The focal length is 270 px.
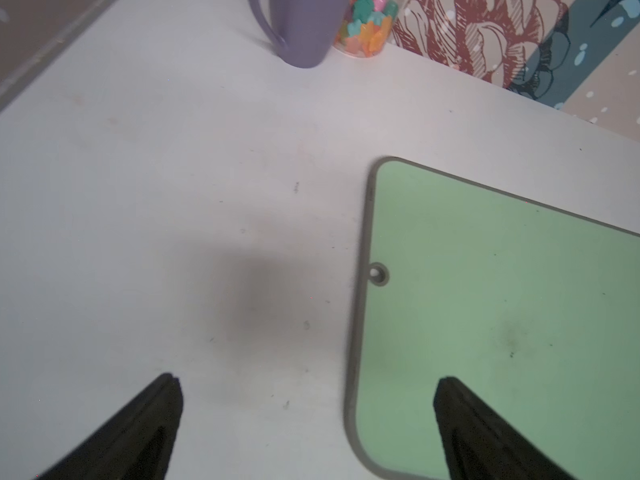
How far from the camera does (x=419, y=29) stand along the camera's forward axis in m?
0.373

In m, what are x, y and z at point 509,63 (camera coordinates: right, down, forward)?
(0.267, -0.235, 0.384)

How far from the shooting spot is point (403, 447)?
0.575ft

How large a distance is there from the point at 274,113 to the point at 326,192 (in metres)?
0.097

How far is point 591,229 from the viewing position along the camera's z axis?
0.299 meters

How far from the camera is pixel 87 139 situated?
212 millimetres

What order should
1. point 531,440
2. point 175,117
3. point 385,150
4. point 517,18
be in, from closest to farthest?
point 531,440, point 175,117, point 385,150, point 517,18

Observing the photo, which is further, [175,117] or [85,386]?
[175,117]

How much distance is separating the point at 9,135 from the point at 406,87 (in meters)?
0.386

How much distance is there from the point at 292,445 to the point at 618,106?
59.7 cm

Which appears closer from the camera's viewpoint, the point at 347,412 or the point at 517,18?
the point at 347,412

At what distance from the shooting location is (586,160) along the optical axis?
356mm

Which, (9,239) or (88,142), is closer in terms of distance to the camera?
(9,239)

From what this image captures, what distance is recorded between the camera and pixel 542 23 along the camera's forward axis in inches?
13.63

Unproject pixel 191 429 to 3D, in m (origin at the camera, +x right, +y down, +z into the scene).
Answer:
(-0.075, 0.104, 0.157)

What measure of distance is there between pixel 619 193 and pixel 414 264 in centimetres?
32.1

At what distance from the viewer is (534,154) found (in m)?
0.337

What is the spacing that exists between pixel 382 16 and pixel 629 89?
375mm

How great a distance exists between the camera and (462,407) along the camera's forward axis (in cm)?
8.3

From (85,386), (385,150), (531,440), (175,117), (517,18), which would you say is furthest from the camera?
(517,18)

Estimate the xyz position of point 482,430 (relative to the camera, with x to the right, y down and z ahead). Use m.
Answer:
(0.043, 0.048, 0.074)

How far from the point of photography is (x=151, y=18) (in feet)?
0.922

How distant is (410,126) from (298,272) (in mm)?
210
